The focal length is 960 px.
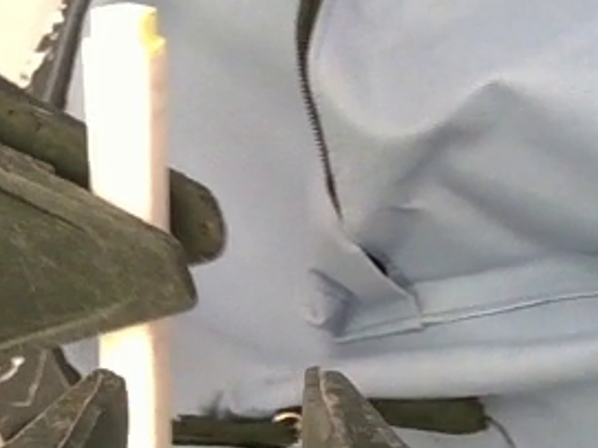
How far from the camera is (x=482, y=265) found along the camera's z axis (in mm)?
273

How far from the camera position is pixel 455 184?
25.8cm

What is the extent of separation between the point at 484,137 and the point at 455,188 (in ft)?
0.064

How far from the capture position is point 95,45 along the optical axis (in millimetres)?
150

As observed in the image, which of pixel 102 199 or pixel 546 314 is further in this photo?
pixel 546 314

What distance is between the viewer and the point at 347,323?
0.296 m

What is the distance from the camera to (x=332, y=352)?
0.300 m

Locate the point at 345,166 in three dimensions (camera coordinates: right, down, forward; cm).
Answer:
(1.3, -1.6, 27.3)

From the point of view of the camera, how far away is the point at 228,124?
41.9cm

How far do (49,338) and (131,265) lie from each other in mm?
20

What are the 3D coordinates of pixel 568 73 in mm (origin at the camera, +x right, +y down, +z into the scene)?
(63, -35, 229)

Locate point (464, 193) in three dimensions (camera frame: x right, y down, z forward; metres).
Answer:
(0.044, -0.008, 0.259)

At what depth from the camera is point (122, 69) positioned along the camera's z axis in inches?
5.88

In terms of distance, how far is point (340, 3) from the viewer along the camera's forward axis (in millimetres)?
288

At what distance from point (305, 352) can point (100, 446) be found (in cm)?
19.1

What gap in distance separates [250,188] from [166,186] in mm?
238

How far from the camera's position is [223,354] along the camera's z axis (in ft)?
1.131

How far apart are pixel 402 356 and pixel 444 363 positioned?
0.016 metres

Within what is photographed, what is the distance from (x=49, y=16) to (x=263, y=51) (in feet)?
1.062
